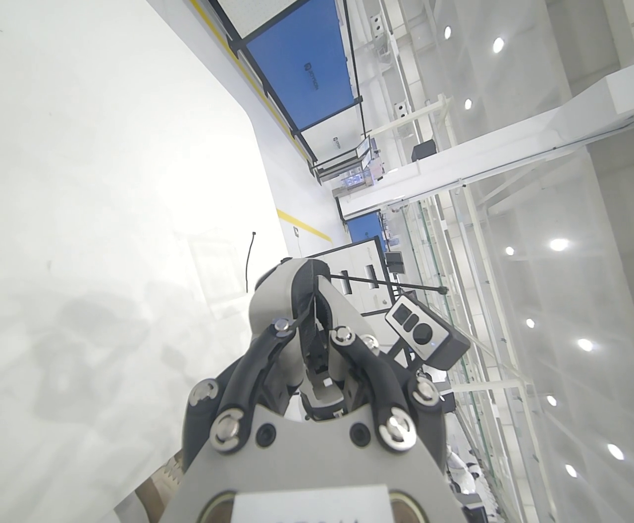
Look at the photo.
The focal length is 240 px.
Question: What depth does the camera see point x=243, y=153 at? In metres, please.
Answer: 0.475 metres

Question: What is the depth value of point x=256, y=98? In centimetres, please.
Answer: 207.3 centimetres

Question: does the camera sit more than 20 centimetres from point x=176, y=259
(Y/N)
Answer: Y

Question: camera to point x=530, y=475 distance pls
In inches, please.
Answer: 146.6 inches

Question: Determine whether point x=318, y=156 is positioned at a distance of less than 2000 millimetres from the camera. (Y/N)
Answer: N

